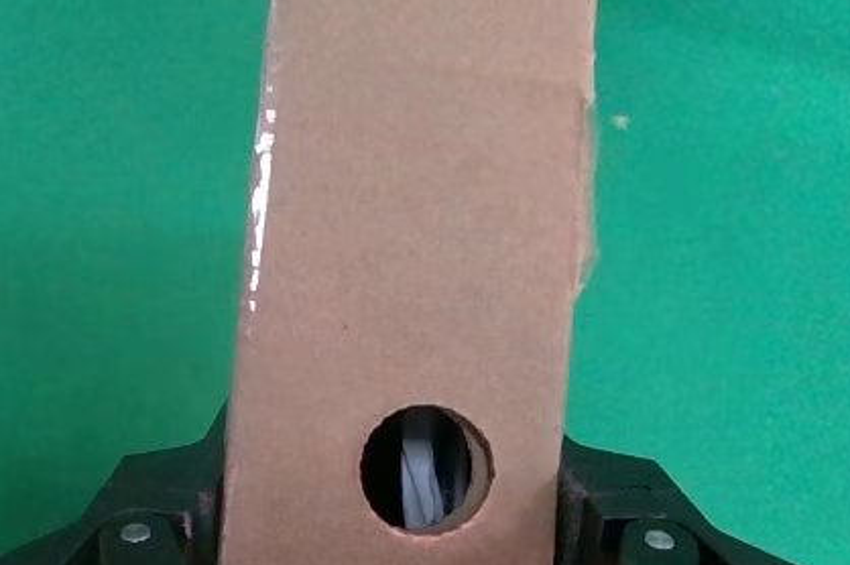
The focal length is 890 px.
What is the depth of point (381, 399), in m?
0.132
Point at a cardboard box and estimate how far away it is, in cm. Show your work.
Pixel: (423, 165)
Endpoints: (238, 345), (566, 376)
Size in pixels = √((566 − 238)² + (376 − 345)²) = 329 px
Actual size ≈ 5.0 cm
Distance = focal length × actual size ÷ size in pixels = 890 × 5.0 ÷ 329 = 13.5 cm
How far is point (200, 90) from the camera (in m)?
0.390
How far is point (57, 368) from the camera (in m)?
0.380
